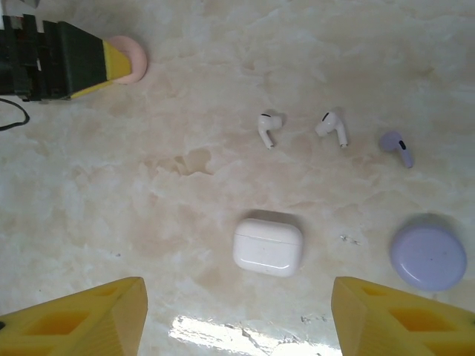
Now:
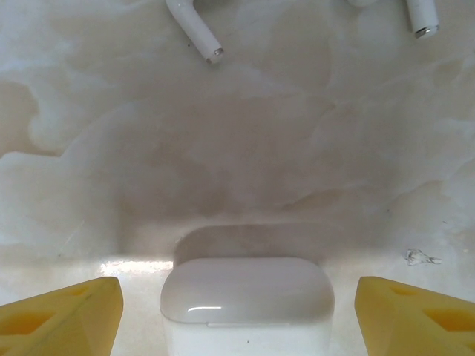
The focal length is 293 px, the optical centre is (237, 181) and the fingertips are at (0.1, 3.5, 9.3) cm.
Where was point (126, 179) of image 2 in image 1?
[233, 186]
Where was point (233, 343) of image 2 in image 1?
[257, 248]
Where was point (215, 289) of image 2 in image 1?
[254, 225]
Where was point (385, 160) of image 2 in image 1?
[332, 192]
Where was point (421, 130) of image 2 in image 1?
[347, 181]
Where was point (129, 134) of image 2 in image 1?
[238, 170]
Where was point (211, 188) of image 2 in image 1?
[262, 194]
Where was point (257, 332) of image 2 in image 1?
[268, 244]
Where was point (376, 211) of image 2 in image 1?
[328, 213]
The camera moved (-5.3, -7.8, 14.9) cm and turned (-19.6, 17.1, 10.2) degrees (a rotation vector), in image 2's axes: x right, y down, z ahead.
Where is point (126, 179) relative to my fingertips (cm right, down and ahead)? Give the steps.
Same point in image 1: (233, 186)
Lens distortion: small
Without the rotation = (233, 186) rotated by (19.6, -17.1, -10.2) degrees = (131, 89)
Disparity in y = 89 − 179 = -90 px
Pixels from centre = 89 − 181 = -92 px
Depth = (focal length × move down − pixels from centre × move ahead) / disparity = (293 × (-7.8) − (-92) × 14.9) / (-90) = (-2285.4 − (-1370.8)) / (-90) = -914.6 / (-90) = 10.2 cm
Right of the camera = (x − centre x) × depth / focal length = (126 − 237) × 10.2 / 293 = -3.9 cm
Down from the camera = (y − centre y) × depth / focal length = (179 − 181) × 10.2 / 293 = -0.1 cm
Offset = (right, down, depth) − fingertips = (-3.9, -0.1, 10.2) − (0.1, 3.5, 9.3) = (-4.0, -3.6, 0.9) cm
Between the fingers? no
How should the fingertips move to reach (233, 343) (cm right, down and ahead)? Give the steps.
Same point in image 1: (257, 248)
Lens distortion: small
Without the rotation = (257, 248) rotated by (19.6, -17.1, -10.2) degrees = (171, 150)
Disparity in y = 150 − 343 = -193 px
Pixels from centre = 150 − 181 = -31 px
Depth = (focal length × move down − pixels from centre × move ahead) / disparity = (293 × (-7.8) − (-31) × 14.9) / (-193) = (-2285.4 − (-461.9)) / (-193) = -1823.5 / (-193) = 9.4 cm
Right of the camera = (x − centre x) × depth / focal length = (233 − 237) × 9.4 / 293 = -0.1 cm
Down from the camera = (y − centre y) × depth / focal length = (343 − 181) × 9.4 / 293 = 5.2 cm
Offset = (right, down, depth) − fingertips = (-0.1, 5.2, 9.4) − (0.1, 3.5, 9.3) = (-0.2, 1.7, 0.1) cm
Between the fingers? maybe
